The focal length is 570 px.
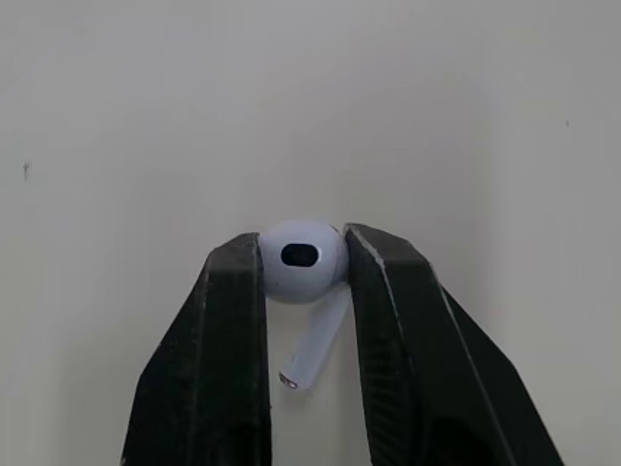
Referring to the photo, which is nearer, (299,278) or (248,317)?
(248,317)

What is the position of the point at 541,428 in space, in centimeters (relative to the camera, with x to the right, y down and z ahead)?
(2.5, 2.1, 6.5)

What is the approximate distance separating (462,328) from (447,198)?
0.059m

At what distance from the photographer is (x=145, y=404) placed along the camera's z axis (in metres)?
0.065

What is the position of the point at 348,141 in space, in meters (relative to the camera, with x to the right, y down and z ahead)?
(0.008, -0.020, 0.124)

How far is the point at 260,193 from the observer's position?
0.399 feet

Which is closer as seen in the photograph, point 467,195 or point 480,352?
point 480,352

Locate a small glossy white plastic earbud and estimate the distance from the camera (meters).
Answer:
(301, 259), 0.097 meters

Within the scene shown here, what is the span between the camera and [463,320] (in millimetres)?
73

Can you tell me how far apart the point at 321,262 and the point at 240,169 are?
0.036 m

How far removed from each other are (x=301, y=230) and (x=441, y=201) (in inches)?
1.65

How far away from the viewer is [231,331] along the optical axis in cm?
7.0

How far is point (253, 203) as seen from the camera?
121 mm

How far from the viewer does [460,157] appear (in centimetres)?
12.7

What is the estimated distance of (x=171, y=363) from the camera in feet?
0.224

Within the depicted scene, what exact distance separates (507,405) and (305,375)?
0.174ft

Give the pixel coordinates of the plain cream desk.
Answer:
[12,58]

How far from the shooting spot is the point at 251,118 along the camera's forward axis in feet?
0.400
